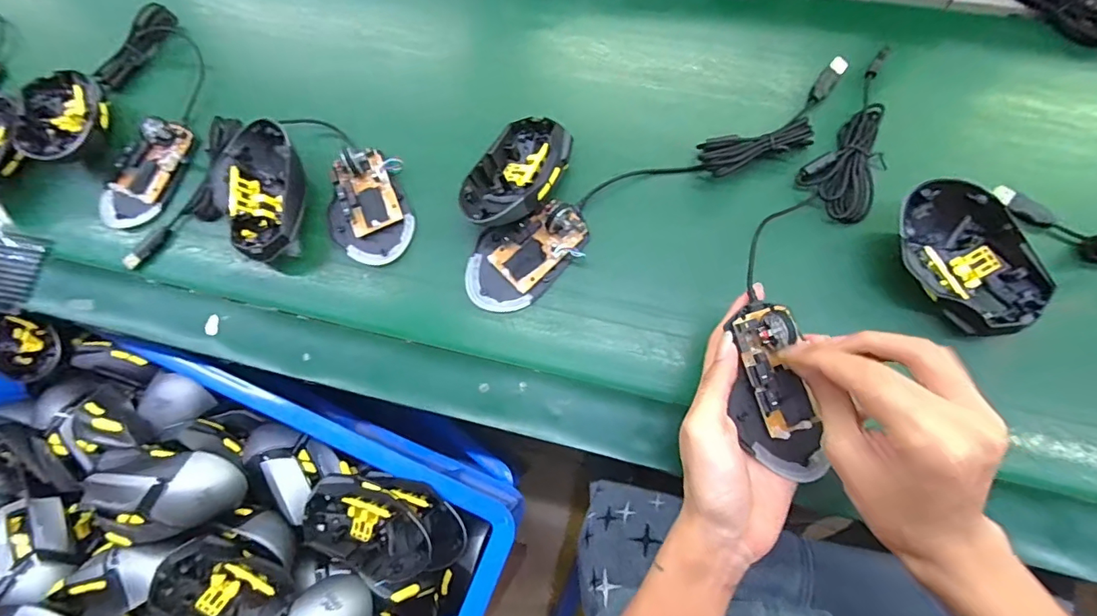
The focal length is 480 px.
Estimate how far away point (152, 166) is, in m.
0.438
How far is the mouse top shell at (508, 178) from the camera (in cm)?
40.1
